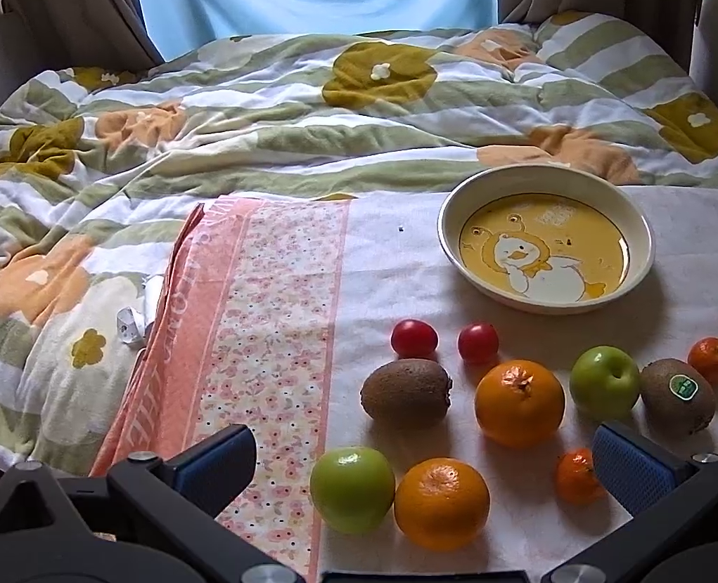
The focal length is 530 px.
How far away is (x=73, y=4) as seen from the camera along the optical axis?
51.02 inches

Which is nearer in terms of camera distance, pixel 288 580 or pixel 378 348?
pixel 288 580

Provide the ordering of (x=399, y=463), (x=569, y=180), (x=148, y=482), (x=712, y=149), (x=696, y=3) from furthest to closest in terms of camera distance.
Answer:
(x=696, y=3) > (x=712, y=149) > (x=569, y=180) > (x=399, y=463) > (x=148, y=482)

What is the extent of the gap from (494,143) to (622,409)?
28.39 inches

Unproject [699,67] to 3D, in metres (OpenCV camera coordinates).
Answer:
(1.003, -0.699, 1.235)

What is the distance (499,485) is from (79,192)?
1.055 m

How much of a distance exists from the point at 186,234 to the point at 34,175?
2.349ft

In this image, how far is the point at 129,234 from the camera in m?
0.925

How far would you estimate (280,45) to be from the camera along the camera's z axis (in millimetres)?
1249

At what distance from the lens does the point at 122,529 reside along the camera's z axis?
0.287ft

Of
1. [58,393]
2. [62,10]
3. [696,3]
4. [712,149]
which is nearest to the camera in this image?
[58,393]

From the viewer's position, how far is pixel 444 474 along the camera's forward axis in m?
0.297

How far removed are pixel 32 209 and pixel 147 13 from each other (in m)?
0.967

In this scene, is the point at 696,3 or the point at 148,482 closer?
the point at 148,482

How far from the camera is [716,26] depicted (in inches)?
42.79

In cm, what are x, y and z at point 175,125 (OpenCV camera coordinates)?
(-42.6, -37.8, 110.8)

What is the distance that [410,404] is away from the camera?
0.345 m

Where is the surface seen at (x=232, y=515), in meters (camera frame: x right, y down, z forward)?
(-0.093, 0.156, 0.339)

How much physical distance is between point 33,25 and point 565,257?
1773 mm

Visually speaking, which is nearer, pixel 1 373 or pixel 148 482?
pixel 148 482

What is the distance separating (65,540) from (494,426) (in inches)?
11.83

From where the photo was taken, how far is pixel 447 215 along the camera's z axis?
1.566 feet

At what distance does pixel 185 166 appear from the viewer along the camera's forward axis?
3.295ft
